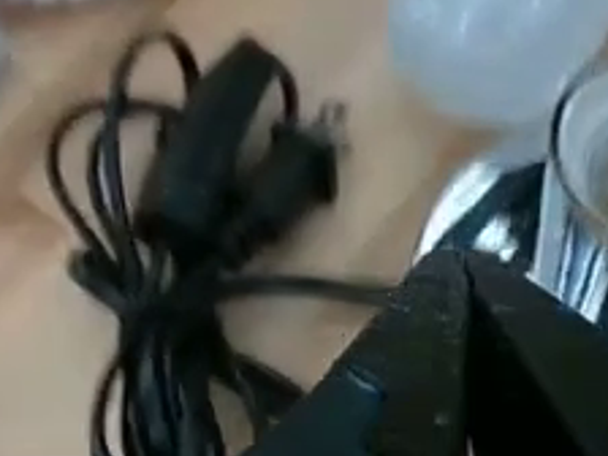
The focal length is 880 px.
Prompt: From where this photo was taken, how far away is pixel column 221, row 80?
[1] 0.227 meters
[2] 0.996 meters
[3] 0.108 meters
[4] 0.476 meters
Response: 1

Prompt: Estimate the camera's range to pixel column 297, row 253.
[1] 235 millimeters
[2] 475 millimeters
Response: 1

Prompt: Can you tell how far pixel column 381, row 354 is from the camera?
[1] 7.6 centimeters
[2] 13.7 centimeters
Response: 1

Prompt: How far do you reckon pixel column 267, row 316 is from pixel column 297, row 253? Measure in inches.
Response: 0.7 inches

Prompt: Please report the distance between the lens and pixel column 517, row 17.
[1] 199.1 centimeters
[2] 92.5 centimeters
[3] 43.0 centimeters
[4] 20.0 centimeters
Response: 4

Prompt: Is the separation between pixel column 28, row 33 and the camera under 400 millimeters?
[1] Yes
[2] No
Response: 1

